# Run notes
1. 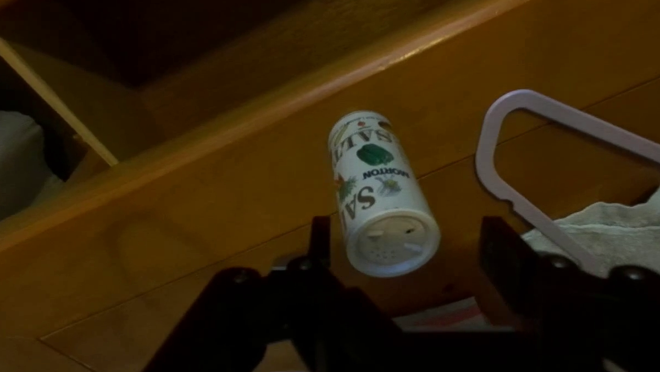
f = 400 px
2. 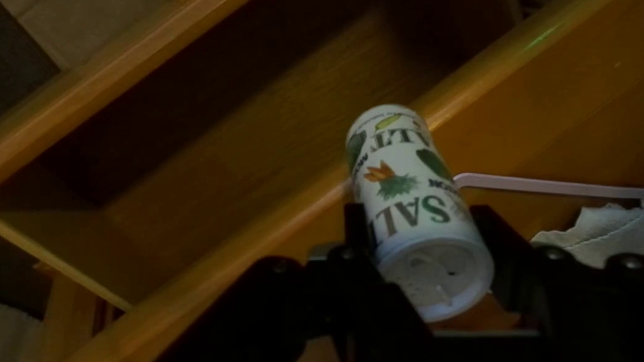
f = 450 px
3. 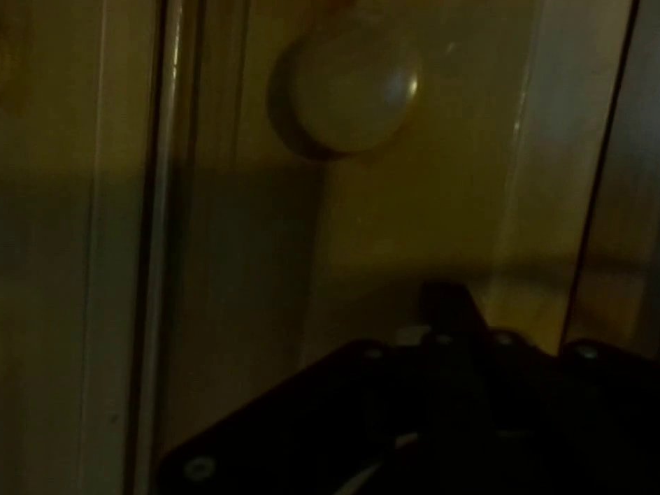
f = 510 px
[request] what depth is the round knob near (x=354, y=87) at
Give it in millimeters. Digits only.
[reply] 154
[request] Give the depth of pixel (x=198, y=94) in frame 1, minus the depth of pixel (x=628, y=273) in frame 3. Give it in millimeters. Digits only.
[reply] 326
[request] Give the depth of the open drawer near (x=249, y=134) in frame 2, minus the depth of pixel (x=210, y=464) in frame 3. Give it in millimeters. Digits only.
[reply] 459
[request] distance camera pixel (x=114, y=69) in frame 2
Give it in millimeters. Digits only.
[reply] 342
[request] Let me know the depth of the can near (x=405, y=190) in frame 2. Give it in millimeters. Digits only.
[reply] 156
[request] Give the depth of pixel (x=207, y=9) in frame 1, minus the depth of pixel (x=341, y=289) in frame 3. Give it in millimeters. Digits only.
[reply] 259
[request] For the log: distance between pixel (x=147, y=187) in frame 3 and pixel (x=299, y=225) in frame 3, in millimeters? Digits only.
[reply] 55
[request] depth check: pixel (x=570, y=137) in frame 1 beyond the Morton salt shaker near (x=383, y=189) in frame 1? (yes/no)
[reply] yes
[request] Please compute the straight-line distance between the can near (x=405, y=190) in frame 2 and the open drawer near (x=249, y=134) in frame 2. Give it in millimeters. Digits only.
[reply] 411
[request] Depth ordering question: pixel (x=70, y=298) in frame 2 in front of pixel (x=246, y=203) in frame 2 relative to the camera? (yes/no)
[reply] yes
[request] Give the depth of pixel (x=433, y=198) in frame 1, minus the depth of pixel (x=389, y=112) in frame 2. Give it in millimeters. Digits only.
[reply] 75
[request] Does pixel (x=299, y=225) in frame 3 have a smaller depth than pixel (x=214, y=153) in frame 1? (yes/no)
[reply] yes
